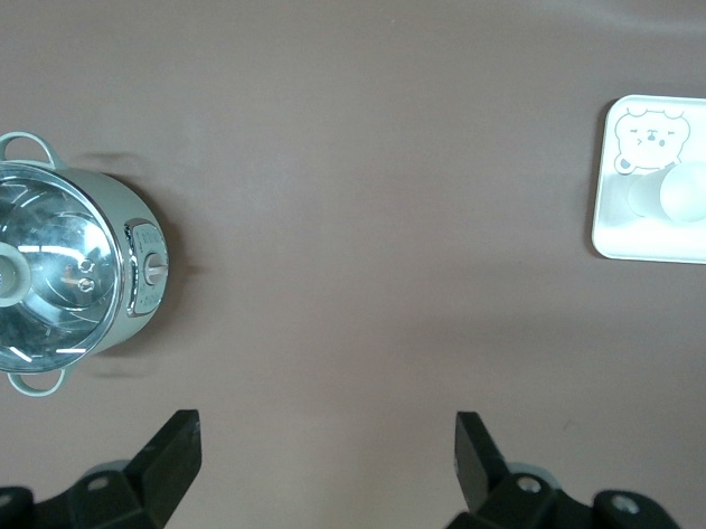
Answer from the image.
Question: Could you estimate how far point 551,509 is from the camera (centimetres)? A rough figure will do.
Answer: roughly 10 centimetres

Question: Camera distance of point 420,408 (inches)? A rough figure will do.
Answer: roughly 25 inches

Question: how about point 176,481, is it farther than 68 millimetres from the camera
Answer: yes

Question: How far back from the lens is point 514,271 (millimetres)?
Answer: roughly 616 millimetres

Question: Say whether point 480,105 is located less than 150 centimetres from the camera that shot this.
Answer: yes

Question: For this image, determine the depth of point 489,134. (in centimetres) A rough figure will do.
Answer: roughly 60 centimetres

